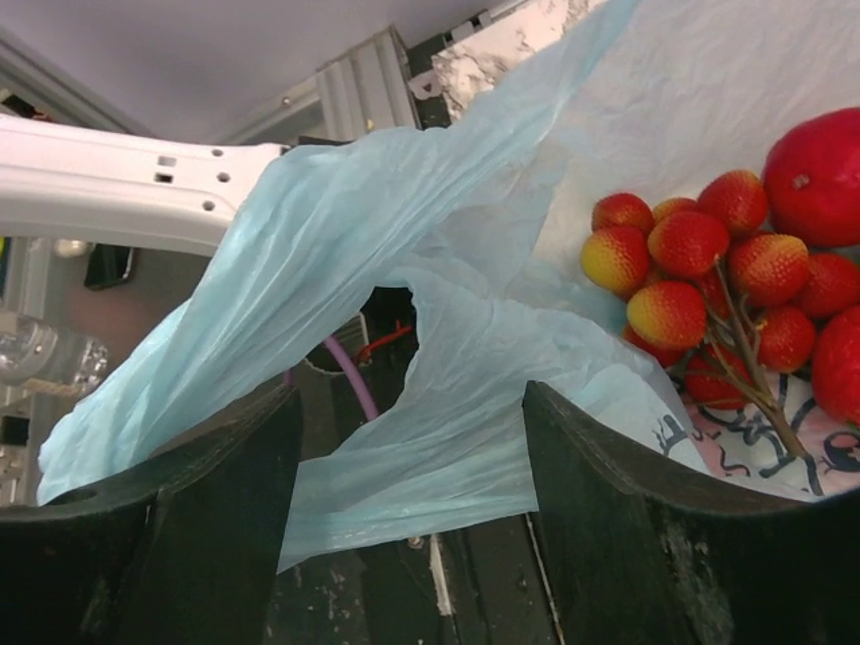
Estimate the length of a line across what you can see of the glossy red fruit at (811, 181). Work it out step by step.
True size ≈ 6.8 cm
Edges: (811, 120), (811, 246)
Size in the image = 246 - 120 = 126 px
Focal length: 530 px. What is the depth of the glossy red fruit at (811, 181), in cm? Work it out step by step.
Depth = focal length × true size / size in the image = 530 × 6.8 / 126 = 28.6 cm
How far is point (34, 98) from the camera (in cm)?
47.4
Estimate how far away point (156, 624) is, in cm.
7.1
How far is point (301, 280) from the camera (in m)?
0.14
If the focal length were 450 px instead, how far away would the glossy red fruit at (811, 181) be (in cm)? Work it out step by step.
Depth = focal length × true size / size in the image = 450 × 6.8 / 126 = 24.3 cm
